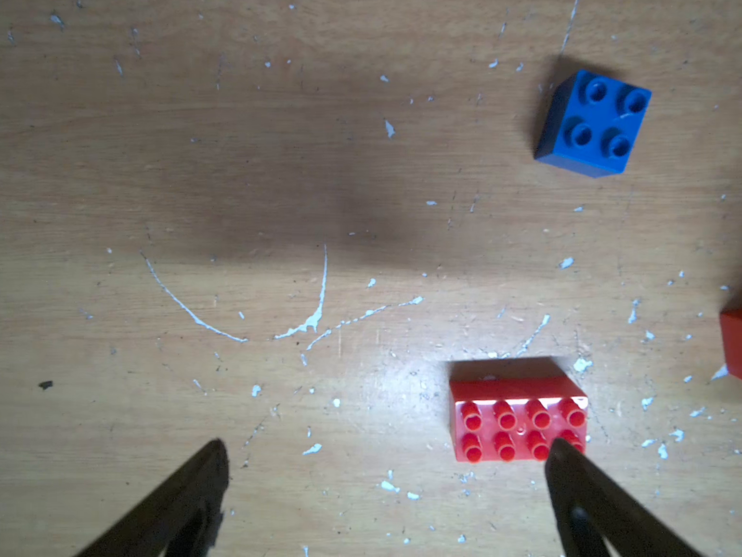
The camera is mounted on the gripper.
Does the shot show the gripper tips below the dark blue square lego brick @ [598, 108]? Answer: Yes.
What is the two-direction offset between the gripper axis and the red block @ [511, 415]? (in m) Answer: Move 0.065 metres right and 0.040 metres down.
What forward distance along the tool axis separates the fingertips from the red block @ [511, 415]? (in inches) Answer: About 1.8 inches.
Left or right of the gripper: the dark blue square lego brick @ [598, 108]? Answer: That's right.
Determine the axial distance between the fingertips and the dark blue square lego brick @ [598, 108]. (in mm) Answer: It's 85 millimetres.
